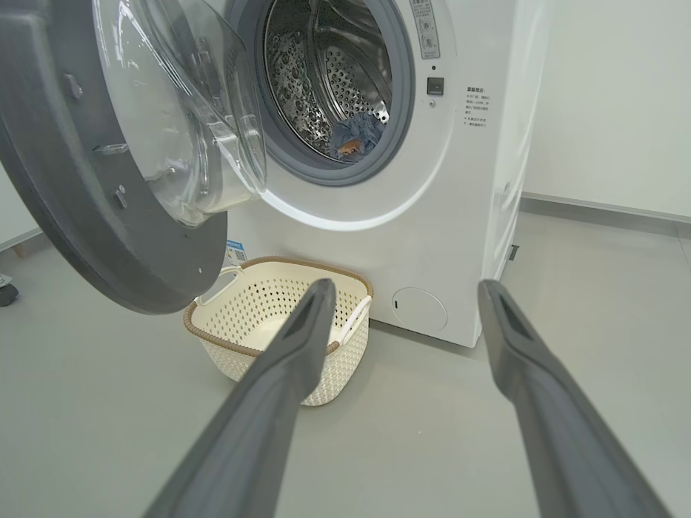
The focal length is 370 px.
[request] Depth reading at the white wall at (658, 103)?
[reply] 74.8cm
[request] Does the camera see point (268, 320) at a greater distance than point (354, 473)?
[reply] yep
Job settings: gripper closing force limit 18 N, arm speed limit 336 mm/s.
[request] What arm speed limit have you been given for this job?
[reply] 336 mm/s
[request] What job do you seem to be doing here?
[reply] I seem to be moving laundry between the washing machine and the basket.
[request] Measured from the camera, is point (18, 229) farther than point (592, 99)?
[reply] yep
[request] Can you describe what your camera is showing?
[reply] My gripper's two grey fingers point toward a white front-loading washing machine with its round door open, some cloth inside the drum, and a cream basket on the grey floor in front of it.
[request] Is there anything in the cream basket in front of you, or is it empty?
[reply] It looks empty.
